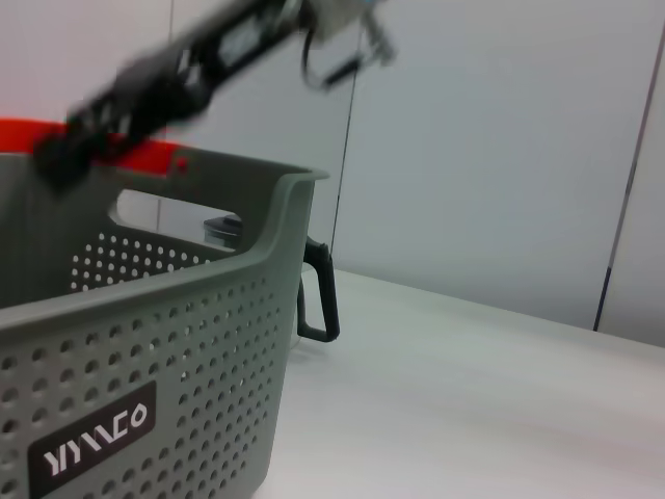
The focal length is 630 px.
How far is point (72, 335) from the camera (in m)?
0.205
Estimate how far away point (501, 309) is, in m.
0.909
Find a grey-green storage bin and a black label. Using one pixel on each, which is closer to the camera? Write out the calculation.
Grey-green storage bin: at (141, 379), depth ≈ 24.1 cm
Black label: at (58, 457), depth ≈ 21.2 cm
Comparison: 21.2 < 24.1
Answer: black label
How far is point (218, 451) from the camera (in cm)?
30.7
